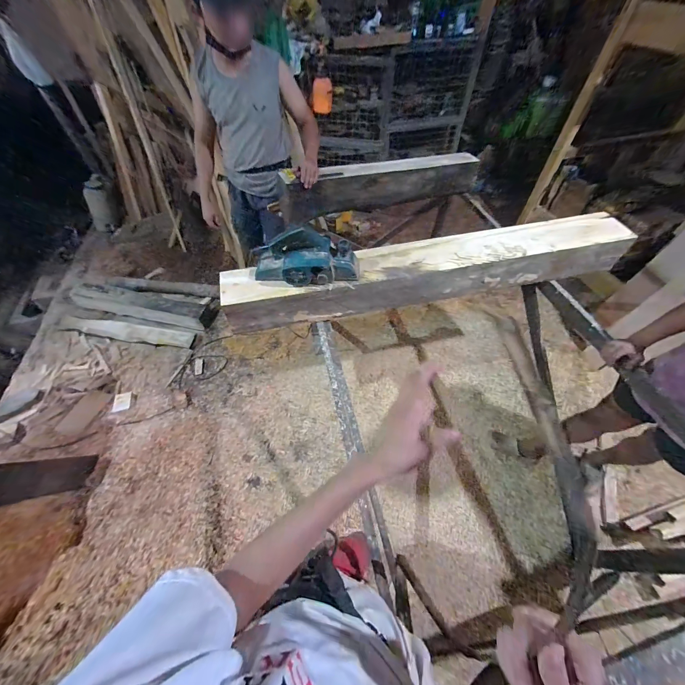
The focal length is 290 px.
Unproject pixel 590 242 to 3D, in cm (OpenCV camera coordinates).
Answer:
(86.2, -34.9, 100.2)

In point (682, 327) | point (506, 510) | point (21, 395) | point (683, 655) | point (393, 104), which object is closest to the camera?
point (683, 655)

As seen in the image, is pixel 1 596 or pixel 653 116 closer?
pixel 1 596

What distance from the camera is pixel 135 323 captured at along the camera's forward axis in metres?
1.974

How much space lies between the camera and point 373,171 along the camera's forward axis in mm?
1316

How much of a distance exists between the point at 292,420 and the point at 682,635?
1.426m

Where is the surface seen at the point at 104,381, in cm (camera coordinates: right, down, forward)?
(-140.4, 23.0, 170.4)

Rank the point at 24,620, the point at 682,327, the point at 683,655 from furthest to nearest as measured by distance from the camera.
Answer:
the point at 24,620 > the point at 682,327 > the point at 683,655

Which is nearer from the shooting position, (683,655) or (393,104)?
(683,655)

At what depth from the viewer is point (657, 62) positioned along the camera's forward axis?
1530 millimetres

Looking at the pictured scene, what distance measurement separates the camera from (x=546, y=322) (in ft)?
6.416

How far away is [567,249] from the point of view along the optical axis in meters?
0.992

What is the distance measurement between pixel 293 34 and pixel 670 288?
8.306 ft

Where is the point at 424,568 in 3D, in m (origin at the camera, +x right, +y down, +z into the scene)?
(0.348, 0.957, 1.219)

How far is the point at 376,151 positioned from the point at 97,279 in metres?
2.369

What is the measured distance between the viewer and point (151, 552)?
3.865 feet

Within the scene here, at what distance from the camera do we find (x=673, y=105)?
1543mm

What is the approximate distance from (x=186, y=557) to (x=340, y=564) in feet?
2.989

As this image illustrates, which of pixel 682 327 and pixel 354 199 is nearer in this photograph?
pixel 682 327

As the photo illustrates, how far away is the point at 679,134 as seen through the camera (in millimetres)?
1548

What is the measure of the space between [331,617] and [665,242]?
2.515m

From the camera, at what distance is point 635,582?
1166mm

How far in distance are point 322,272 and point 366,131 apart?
6.921 feet
